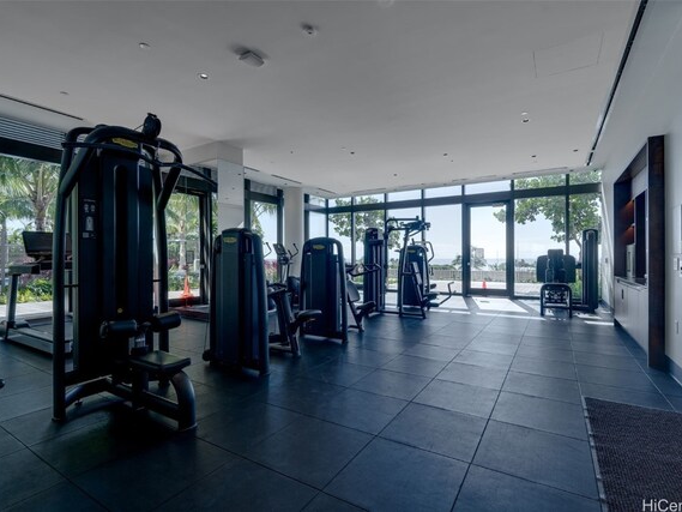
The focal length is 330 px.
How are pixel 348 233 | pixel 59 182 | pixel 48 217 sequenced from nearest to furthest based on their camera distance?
pixel 59 182 → pixel 48 217 → pixel 348 233

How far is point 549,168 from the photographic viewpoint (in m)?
7.85

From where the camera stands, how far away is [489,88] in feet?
13.9

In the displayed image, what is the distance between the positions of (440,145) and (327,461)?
602 cm

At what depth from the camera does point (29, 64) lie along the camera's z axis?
3.90m

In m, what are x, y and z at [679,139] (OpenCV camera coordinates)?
(3.20, -1.10, 2.95)

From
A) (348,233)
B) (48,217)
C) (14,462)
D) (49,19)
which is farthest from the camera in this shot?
(348,233)

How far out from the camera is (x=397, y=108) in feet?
16.1

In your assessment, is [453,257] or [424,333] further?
[453,257]

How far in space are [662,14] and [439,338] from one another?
417cm

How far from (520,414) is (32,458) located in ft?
10.6

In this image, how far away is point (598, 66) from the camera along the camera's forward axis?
367 cm

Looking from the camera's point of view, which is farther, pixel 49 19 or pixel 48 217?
pixel 48 217

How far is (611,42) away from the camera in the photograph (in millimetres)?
3260

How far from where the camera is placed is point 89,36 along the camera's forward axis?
3.41 meters

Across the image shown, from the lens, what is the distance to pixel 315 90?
174 inches

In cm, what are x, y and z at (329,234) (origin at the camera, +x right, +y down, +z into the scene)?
(-41, -80, 1217)

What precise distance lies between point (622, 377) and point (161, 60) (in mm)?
5934

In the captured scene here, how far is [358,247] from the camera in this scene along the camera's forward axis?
11630mm

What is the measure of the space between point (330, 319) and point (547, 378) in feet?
8.88

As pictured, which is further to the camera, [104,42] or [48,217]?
[48,217]

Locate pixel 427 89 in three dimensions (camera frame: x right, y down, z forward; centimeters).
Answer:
(115, -220, 431)

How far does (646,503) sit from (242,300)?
3243 mm
